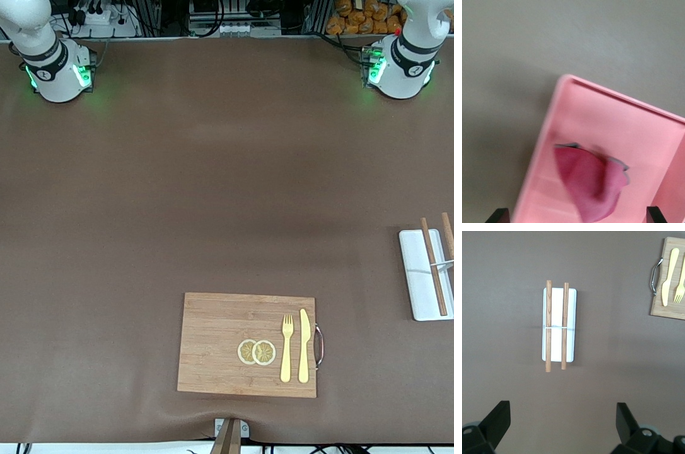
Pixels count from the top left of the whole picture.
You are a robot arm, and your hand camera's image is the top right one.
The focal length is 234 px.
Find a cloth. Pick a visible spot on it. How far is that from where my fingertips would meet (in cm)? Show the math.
Where the fingertips would meet: at (579, 210), depth ≈ 16.4 cm
Cloth: at (590, 182), depth ≈ 37.2 cm
Ahead = object depth − fingertip depth = 37.2 − 16.4 = 20.8 cm
Right of the fingertips ≈ 0.4 cm
Down from the fingertips ≈ 3.1 cm
Distance = √(ahead² + right² + down²) = √(20.8² + 0.4² + 3.1²) = 21.0 cm
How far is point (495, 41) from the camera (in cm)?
36.6
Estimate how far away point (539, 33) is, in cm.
36.6
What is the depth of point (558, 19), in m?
0.36
